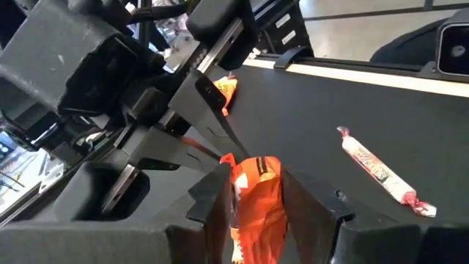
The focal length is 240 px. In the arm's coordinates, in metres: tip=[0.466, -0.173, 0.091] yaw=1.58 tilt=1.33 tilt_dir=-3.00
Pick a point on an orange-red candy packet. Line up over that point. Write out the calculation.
Orange-red candy packet: pixel (258, 217)
Going straight down, the gripper lands at: (258, 175)
Error right in the picture ≈ -0.005 m
Error up in the picture ≈ -0.016 m
Picture right, in the arm's axes = (cos(yaw), sin(yaw)) = (cos(1.58), sin(1.58)) = (-0.009, 1.000)
Picture up, in the arm's axes = (-sin(yaw), cos(yaw)) = (-1.000, -0.009)
Move = error right × picture right + error up × picture up = -0.005 × (-0.009, 1.000) + (-0.016) × (-1.000, -0.009) = (0.016, -0.005) m
Target = tip + move = (0.466, -0.173) + (0.016, -0.005) = (0.482, -0.178) m
Distance to move = √(0.016² + (-0.005)²) = 0.017 m
Already lined up (within 0.02 m)? 0.017 < 0.02, so yes
